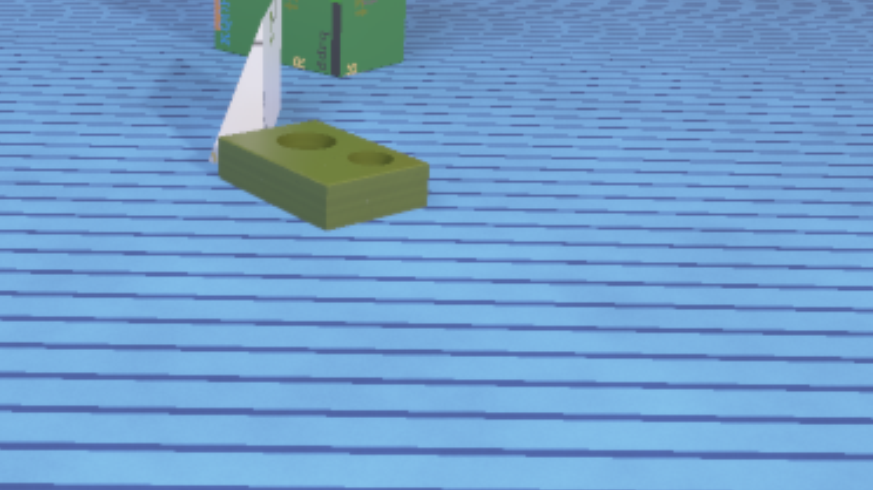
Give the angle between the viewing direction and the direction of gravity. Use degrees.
69
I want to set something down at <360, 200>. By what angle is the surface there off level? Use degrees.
90
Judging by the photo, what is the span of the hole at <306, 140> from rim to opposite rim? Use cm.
2.1
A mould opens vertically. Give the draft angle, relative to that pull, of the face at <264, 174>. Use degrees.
1
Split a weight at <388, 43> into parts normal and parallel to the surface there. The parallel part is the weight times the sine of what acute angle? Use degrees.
90
